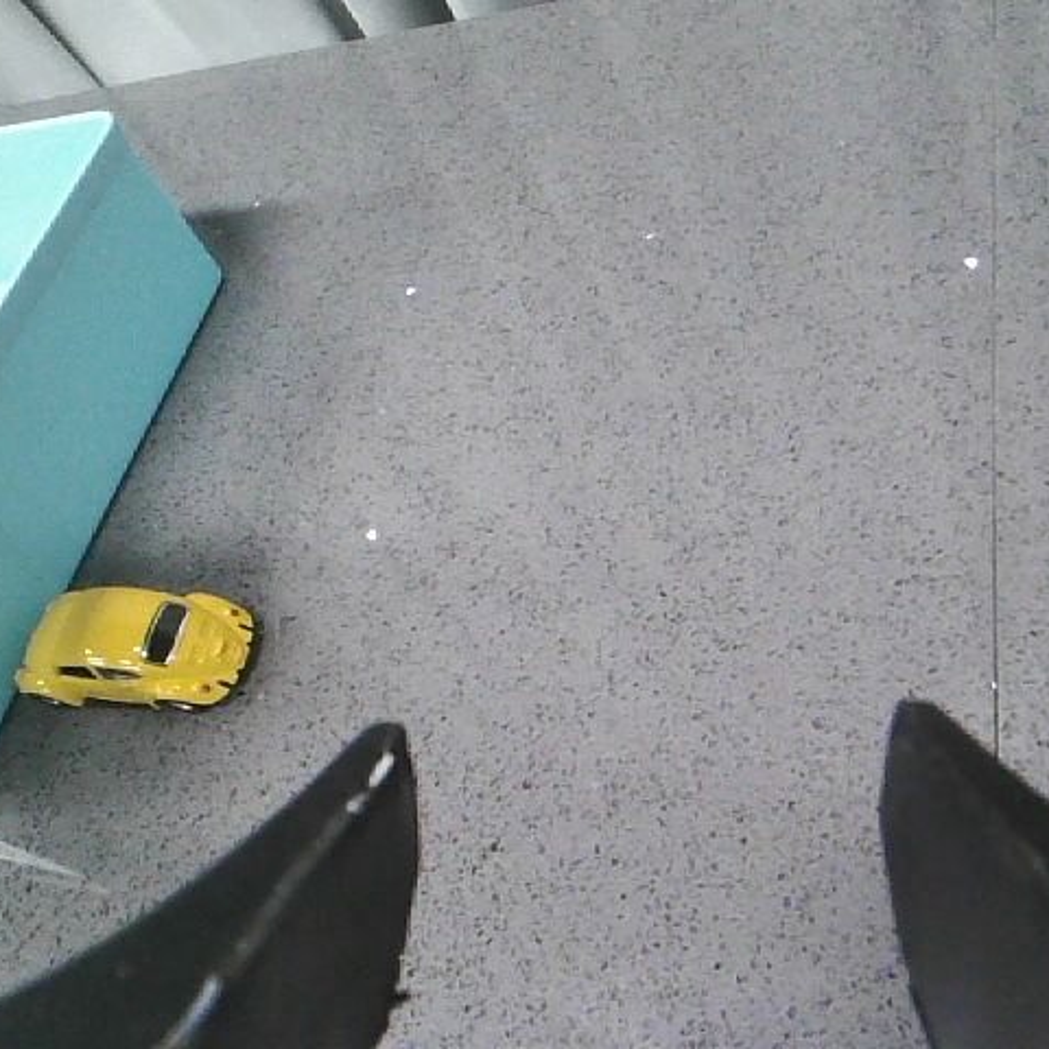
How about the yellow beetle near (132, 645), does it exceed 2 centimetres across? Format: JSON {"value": true}
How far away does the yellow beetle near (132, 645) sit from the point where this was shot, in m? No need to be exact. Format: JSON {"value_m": 0.42}
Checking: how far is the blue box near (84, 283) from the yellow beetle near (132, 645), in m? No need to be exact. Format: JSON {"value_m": 0.18}
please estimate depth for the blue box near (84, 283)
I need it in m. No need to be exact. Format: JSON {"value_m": 0.49}
